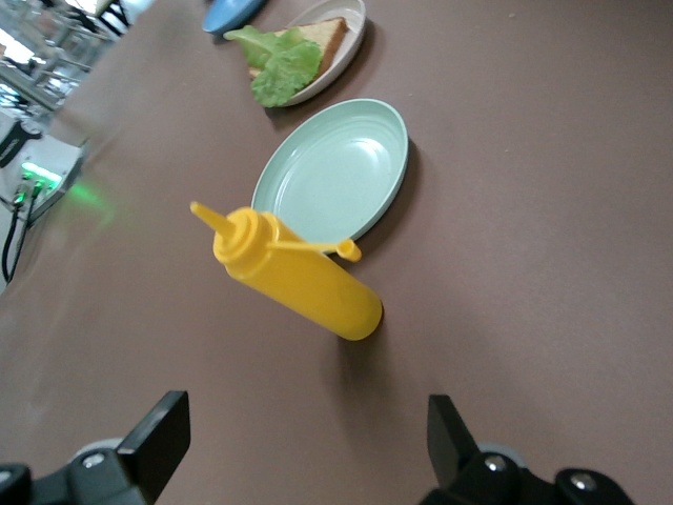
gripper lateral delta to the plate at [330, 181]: 4 mm to the right
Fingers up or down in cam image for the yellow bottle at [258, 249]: Up
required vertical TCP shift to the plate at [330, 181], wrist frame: 106 mm up
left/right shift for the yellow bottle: 36 mm to the left
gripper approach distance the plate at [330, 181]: 294 mm
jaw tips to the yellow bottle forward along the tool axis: 82 mm
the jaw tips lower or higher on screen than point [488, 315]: Lower
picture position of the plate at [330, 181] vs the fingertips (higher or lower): Higher
